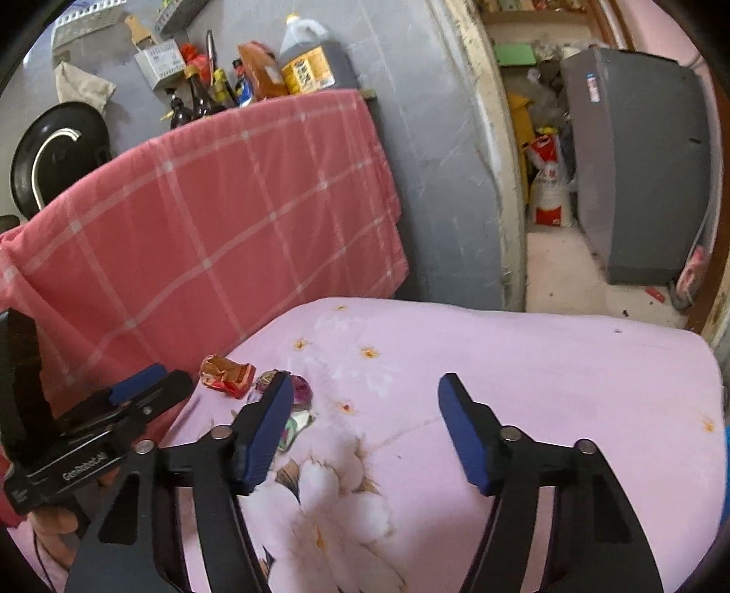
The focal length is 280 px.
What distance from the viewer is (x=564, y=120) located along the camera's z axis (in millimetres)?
854

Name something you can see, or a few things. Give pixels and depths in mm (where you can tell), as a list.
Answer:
- pink floral bedsheet [524,365]: 161 mm
- grey appliance [639,164]
- red checked cloth [219,219]: 257 mm
- oil jug [305,59]

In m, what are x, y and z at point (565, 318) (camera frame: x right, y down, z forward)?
(0.161, 0.011, 0.180)

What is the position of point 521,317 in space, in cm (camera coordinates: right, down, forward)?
(12.9, 1.1, 20.1)

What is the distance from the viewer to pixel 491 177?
47.9cm

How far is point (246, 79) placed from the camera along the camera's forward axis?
1.323 ft

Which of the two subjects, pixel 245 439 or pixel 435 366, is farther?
pixel 435 366

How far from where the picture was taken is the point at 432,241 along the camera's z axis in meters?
0.64

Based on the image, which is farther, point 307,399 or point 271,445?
point 307,399

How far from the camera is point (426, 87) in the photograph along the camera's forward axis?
0.41 m

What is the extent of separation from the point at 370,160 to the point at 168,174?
0.35m

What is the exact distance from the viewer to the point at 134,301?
7.67 inches

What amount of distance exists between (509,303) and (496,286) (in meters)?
0.07

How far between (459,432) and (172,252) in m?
0.27

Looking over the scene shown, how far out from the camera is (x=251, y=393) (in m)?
0.21

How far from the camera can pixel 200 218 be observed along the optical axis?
23.8 cm

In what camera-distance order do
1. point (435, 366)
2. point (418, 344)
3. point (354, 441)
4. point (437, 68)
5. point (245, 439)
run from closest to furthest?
point (245, 439), point (354, 441), point (435, 366), point (418, 344), point (437, 68)

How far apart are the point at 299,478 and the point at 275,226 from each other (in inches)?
10.89
